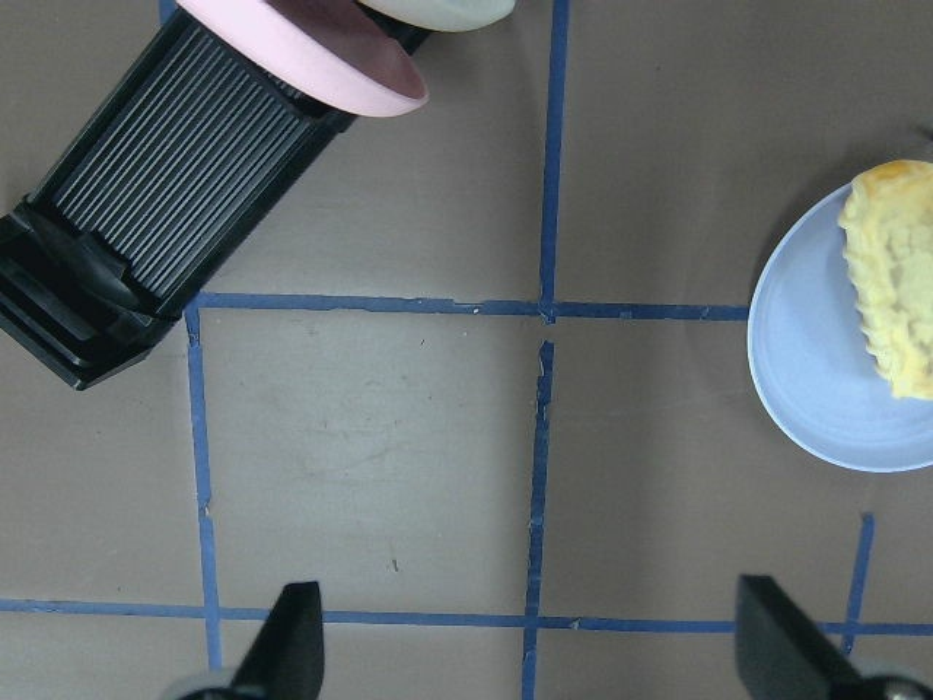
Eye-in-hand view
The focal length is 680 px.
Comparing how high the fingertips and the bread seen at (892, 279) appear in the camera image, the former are lower.
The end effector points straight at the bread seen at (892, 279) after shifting 9.2 inches to the right and 2.9 inches up.
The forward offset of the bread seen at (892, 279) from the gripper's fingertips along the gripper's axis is 9.8 inches.
